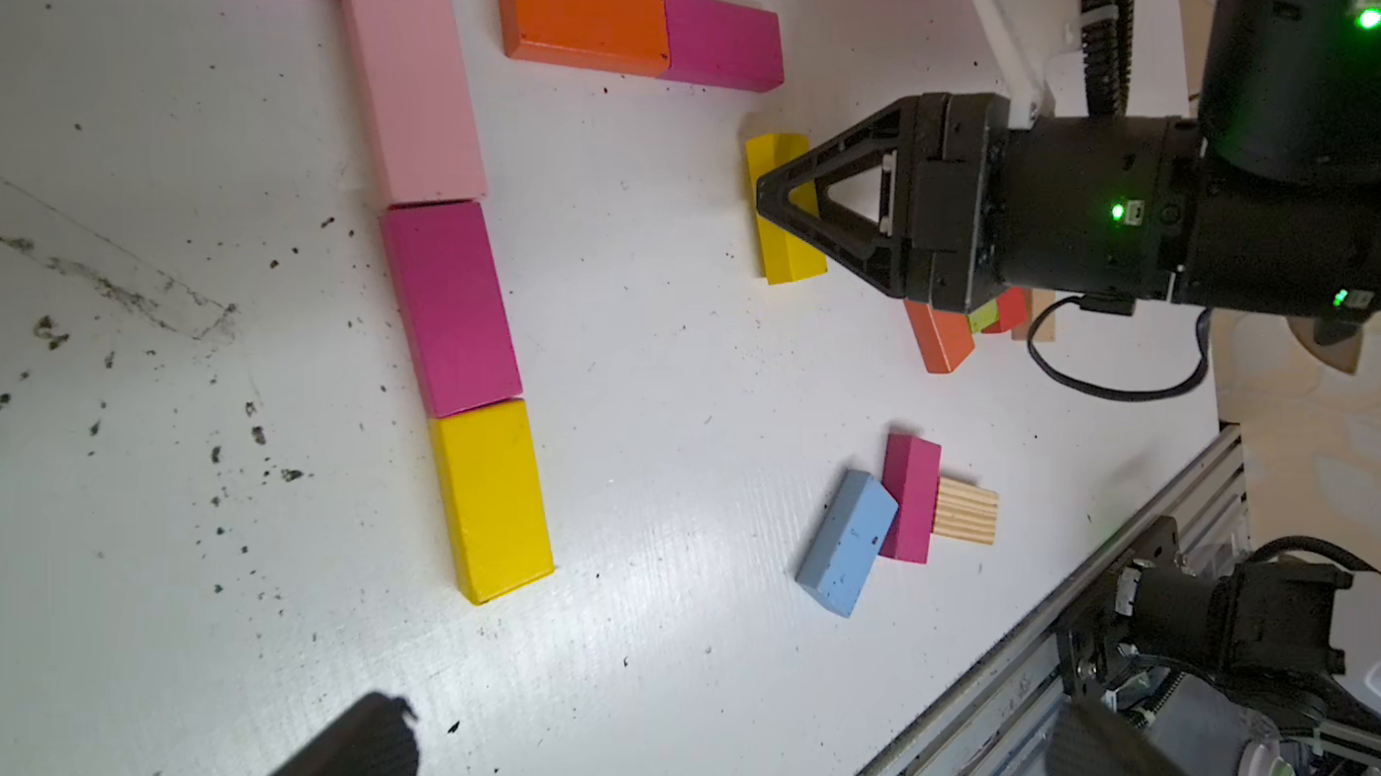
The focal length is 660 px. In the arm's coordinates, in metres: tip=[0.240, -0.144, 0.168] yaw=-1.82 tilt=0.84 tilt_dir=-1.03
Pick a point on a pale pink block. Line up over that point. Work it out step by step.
Pale pink block: pixel (413, 78)
Where the gripper would land: (440, 555)
Error right in the image ≈ -0.019 m
Error up in the image ≈ 0.138 m
Image right, in the arm's axes = (cos(yaw), sin(yaw)) = (cos(-1.82), sin(-1.82)) = (-0.247, -0.969)
Image up, in the arm's axes = (-sin(yaw), cos(yaw)) = (0.969, -0.247)
Move = error right × image right + error up × image up = -0.019 × (-0.247, -0.969) + 0.138 × (0.969, -0.247) = (0.138, -0.016) m
Target = tip + move = (0.240, -0.144) + (0.138, -0.016) = (0.378, -0.160) m
Length of the move = √(0.138² + (-0.016)²) = 0.139 m
Lined up already (within 0.02 m)? 0.139 ≥ 0.02, so no
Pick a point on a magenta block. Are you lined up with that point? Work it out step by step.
Magenta block: pixel (722, 38)
Where the gripper would land: (440, 555)
Error right in the image ≈ 0.097 m
Error up in the image ≈ 0.188 m
Image right, in the arm's axes = (cos(yaw), sin(yaw)) = (cos(-1.82), sin(-1.82)) = (-0.247, -0.969)
Image up, in the arm's axes = (-sin(yaw), cos(yaw)) = (0.969, -0.247)
Move = error right × image right + error up × image up = 0.097 × (-0.247, -0.969) + 0.188 × (0.969, -0.247) = (0.158, -0.140) m
Target = tip + move = (0.240, -0.144) + (0.158, -0.140) = (0.398, -0.284) m
Length of the move = √(0.158² + (-0.140)²) = 0.211 m
Lined up (within 0.02 m)? 0.211 ≥ 0.02, so no
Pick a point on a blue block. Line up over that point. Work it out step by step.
Blue block: pixel (861, 515)
Where the gripper would land: (440, 555)
Error right in the image ≈ 0.186 m
Error up in the image ≈ -0.003 m
Image right, in the arm's axes = (cos(yaw), sin(yaw)) = (cos(-1.82), sin(-1.82)) = (-0.247, -0.969)
Image up, in the arm's axes = (-sin(yaw), cos(yaw)) = (0.969, -0.247)
Move = error right × image right + error up × image up = 0.186 × (-0.247, -0.969) + (-0.003) × (0.969, -0.247) = (-0.049, -0.179) m
Target = tip + move = (0.240, -0.144) + (-0.049, -0.179) = (0.191, -0.323) m
Length of the move = √((-0.049)² + (-0.179)²) = 0.186 m
Lined up already (within 0.02 m)? 0.186 ≥ 0.02, so no
